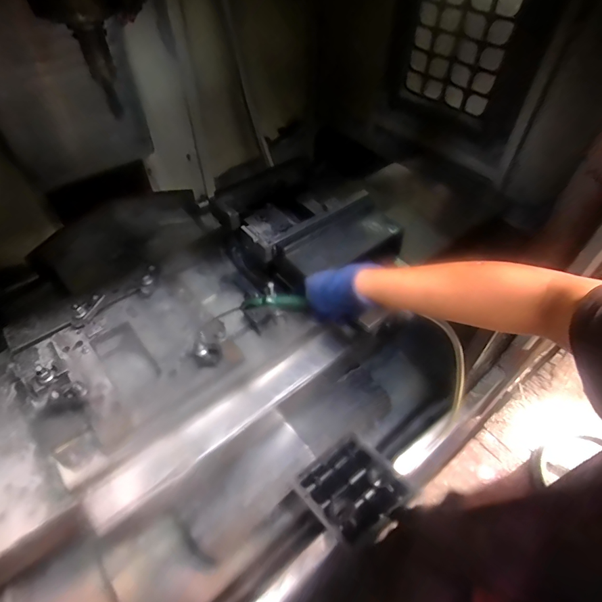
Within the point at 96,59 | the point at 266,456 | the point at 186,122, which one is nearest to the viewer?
the point at 96,59

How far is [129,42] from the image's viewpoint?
4.445 feet

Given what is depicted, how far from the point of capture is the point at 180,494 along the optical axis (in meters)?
1.02

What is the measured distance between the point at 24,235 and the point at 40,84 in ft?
1.77

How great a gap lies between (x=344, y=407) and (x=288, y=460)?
0.24 meters

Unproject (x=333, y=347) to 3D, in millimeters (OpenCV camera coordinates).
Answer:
(83, 120, 994)

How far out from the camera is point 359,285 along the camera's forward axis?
0.46 metres

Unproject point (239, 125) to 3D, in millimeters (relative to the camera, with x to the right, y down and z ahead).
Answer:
(-261, -741, 1615)

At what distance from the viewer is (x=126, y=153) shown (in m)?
1.56

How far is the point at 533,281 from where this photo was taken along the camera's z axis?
38.9 cm

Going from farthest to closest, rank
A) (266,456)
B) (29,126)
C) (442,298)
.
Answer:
(29,126) → (266,456) → (442,298)

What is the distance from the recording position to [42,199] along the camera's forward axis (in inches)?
56.86

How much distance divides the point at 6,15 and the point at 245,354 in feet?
4.35

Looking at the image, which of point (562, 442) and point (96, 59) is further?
point (562, 442)

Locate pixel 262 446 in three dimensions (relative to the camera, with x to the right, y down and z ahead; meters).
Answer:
(-0.104, 0.387, 1.020)

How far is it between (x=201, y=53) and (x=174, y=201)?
0.61 meters

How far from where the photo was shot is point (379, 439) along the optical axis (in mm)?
1103

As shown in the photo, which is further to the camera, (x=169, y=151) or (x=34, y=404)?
(x=169, y=151)

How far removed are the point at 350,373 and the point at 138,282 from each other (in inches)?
27.01

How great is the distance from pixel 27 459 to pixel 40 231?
1009 millimetres

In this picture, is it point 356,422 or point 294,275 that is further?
point 356,422

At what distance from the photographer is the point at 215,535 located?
1007 mm

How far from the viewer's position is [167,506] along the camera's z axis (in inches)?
39.95
